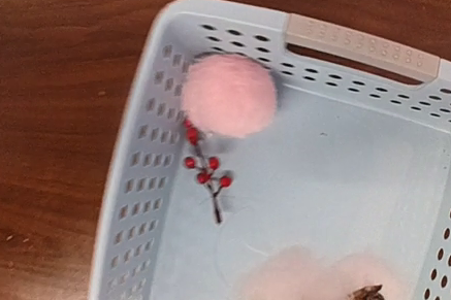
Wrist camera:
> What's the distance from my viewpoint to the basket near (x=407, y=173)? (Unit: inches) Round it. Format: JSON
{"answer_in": 9}
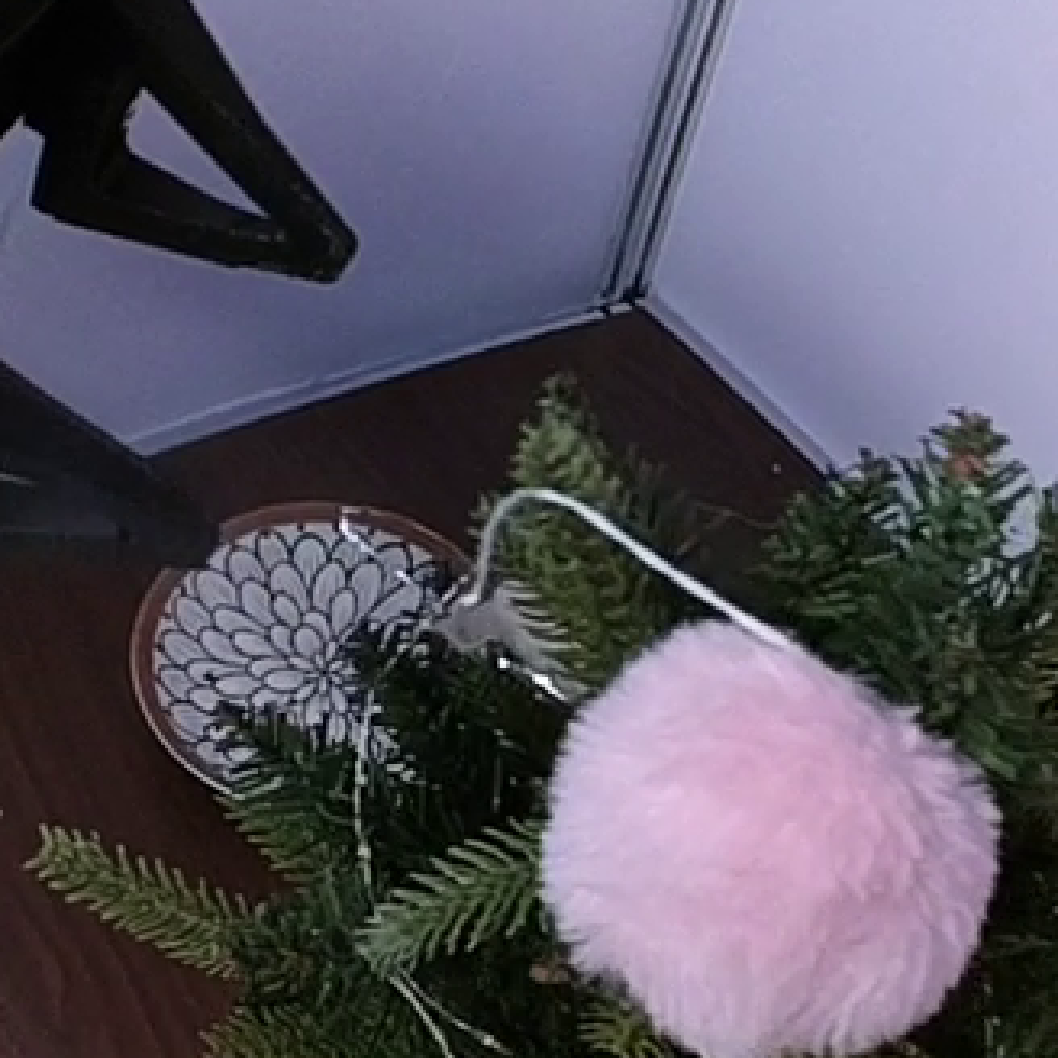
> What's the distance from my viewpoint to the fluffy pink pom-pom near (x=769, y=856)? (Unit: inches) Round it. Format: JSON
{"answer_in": 5}
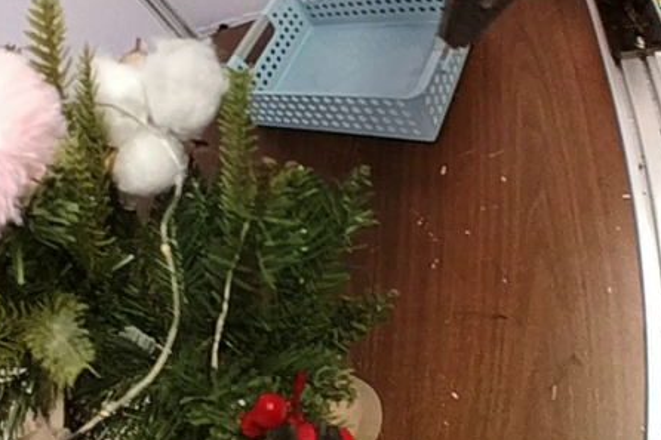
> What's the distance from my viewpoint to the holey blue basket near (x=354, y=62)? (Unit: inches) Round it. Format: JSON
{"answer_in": 25}
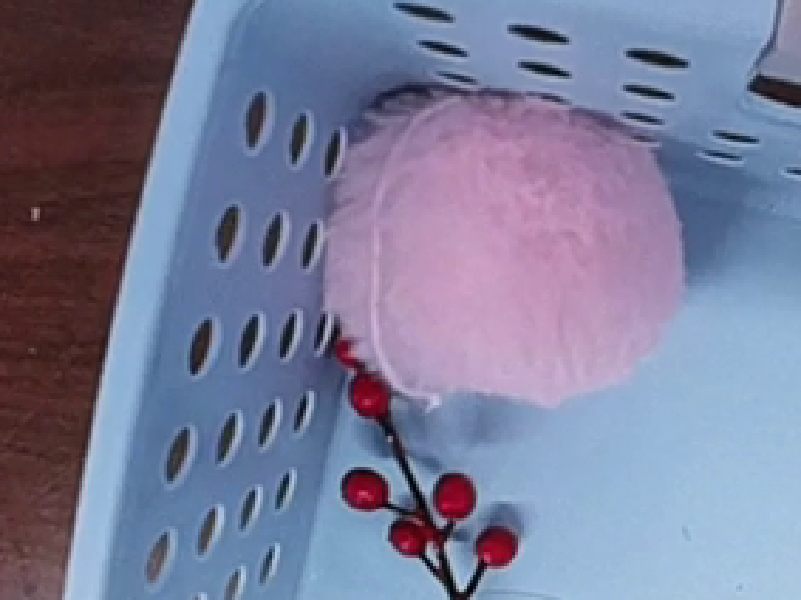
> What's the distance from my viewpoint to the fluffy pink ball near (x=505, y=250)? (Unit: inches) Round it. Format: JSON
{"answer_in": 5}
